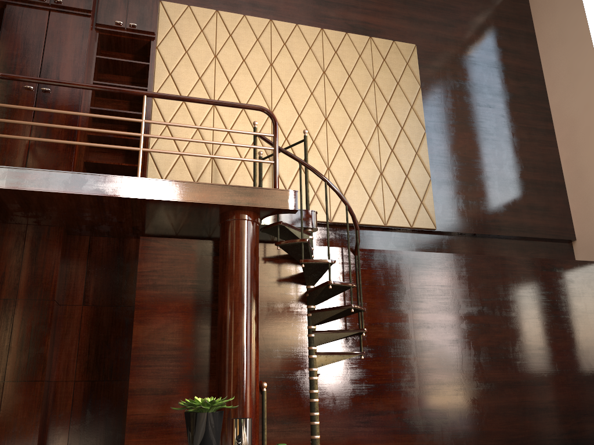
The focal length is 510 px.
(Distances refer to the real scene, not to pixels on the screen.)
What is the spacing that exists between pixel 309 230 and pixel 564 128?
12.7ft

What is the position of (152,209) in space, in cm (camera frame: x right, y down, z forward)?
(-110, -10, 390)

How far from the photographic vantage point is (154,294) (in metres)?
3.97

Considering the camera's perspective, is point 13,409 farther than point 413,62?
No

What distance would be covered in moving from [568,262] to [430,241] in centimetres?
135

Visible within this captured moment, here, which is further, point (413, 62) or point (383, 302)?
point (413, 62)

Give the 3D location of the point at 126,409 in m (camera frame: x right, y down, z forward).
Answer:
(-1.39, 1.52, 4.17)

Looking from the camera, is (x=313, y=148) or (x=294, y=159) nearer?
(x=294, y=159)

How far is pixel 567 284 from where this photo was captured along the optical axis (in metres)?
5.07

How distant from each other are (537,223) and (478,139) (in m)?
1.19

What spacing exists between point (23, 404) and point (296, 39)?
443 cm

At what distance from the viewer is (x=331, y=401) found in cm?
409

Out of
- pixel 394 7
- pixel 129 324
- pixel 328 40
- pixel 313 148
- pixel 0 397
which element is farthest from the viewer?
pixel 394 7

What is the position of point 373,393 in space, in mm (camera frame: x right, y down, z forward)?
(628, 1401, 4205)

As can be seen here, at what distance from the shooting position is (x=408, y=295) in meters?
4.57

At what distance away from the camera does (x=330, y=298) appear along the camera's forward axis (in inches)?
172

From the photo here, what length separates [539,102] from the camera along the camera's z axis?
6563 millimetres

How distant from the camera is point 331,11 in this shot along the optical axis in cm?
608

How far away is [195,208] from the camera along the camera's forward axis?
3895 mm

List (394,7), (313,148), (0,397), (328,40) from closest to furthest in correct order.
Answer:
(0,397) < (313,148) < (328,40) < (394,7)

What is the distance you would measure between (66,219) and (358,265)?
7.80 feet

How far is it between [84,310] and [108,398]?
0.74 m

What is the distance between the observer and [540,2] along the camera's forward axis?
6.88 meters
